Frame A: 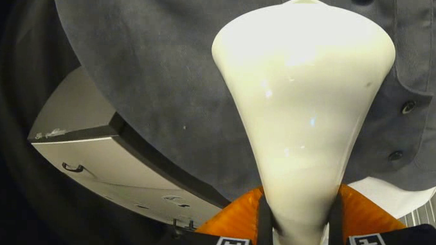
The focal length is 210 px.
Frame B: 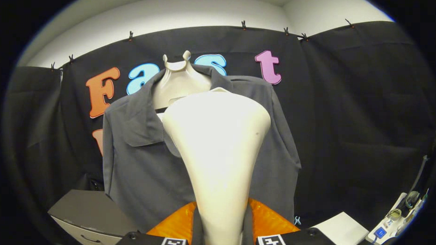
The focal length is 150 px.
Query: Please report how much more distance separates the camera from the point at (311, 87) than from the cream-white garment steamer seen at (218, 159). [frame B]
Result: 900mm.
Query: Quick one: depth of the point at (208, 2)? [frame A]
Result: 118mm.
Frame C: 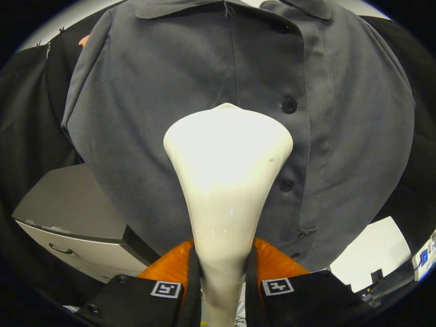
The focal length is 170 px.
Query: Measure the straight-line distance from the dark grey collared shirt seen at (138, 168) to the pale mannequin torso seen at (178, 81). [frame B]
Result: 203mm.
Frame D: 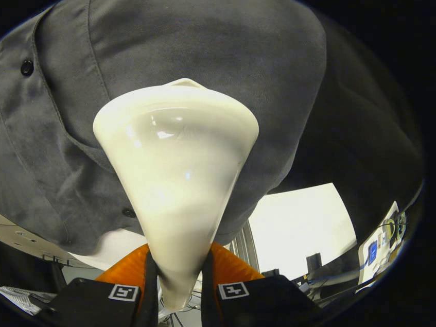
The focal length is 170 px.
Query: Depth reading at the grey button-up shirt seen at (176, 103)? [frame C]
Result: 151mm.
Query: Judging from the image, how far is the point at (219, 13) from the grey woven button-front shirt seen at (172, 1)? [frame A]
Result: 39mm.
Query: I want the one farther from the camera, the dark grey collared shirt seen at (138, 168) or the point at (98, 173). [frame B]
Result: The point at (98, 173).
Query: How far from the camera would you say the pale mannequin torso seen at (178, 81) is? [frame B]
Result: 274mm.
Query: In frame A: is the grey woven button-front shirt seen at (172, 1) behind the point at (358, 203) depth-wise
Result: Yes.
